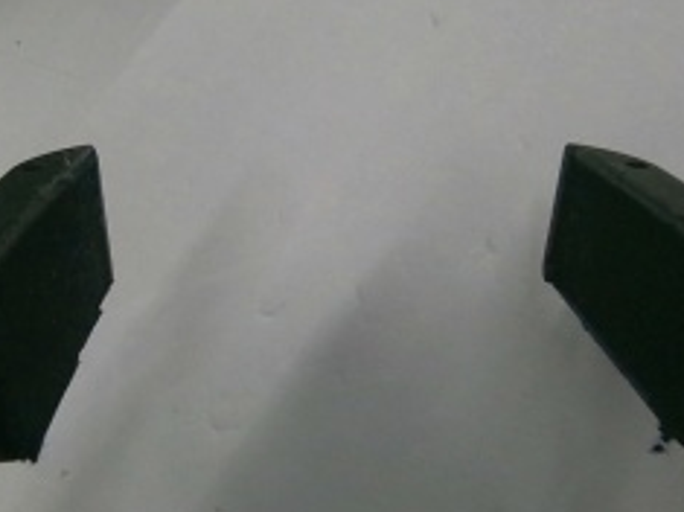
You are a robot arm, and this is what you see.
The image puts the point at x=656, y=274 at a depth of 82 mm.
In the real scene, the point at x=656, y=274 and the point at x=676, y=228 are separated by 7 mm, point to point.
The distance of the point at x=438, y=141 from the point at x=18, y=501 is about 117 mm.
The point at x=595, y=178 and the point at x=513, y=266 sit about 31 mm from each other.
